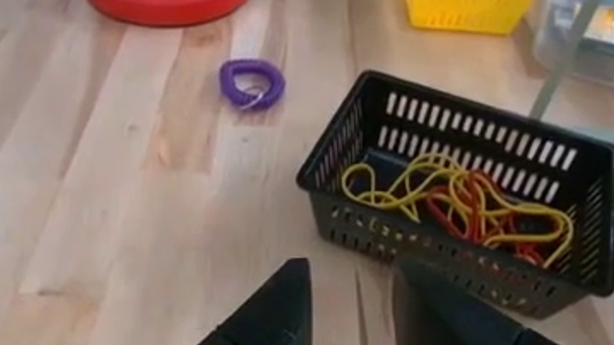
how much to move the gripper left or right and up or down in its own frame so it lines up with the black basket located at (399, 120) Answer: 4.5 cm to the right; 2.5 cm down.
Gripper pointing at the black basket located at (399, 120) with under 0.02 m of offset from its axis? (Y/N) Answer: N.
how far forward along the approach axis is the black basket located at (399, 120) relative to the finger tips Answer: 24.9 cm.
